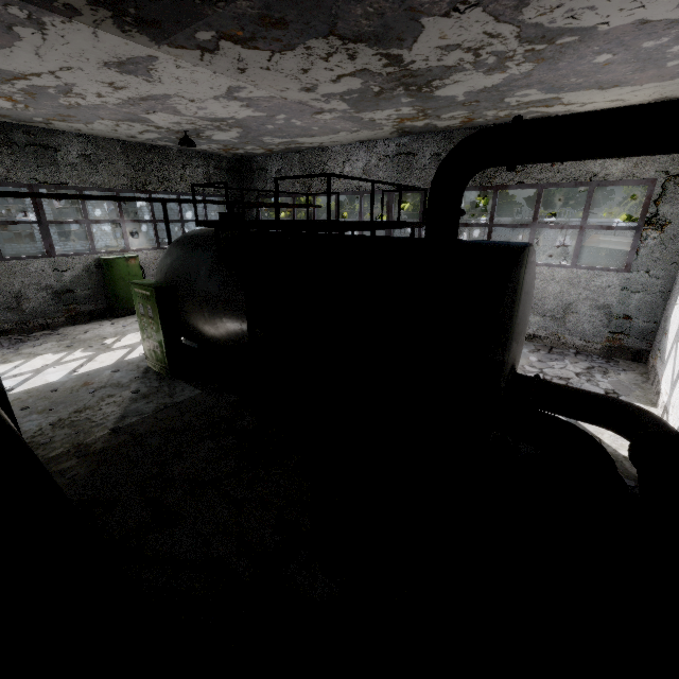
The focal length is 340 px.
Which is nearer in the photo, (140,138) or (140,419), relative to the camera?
(140,419)

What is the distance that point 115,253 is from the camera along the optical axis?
14164 millimetres

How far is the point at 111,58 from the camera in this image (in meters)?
6.47

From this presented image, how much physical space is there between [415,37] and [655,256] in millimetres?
8826

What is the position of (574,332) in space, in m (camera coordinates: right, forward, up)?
(7.65, 11.05, 0.22)

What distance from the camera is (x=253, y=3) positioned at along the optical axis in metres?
4.75

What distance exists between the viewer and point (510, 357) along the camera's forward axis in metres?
6.29

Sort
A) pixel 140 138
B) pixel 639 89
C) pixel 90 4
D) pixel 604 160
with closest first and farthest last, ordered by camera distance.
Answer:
pixel 90 4 → pixel 639 89 → pixel 604 160 → pixel 140 138

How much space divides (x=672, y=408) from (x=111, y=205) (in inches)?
2008

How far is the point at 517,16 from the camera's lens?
502 cm

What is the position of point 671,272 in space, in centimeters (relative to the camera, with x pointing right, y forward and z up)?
(910, 932, 185)

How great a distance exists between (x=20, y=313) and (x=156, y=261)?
5264 mm

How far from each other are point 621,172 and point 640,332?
15.1 feet

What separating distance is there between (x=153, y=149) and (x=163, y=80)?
8463mm

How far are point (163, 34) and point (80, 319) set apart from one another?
11851 mm

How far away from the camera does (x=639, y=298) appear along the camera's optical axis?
32.4 ft

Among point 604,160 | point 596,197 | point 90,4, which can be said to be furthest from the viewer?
point 596,197

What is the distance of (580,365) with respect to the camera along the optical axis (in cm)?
981

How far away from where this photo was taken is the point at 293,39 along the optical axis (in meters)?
5.72

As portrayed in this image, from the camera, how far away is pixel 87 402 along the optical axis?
7.91 metres

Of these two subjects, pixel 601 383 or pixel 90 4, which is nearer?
pixel 90 4

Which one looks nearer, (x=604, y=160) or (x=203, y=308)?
(x=203, y=308)

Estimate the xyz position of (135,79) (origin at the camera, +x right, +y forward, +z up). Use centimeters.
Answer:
(-447, 743, 570)
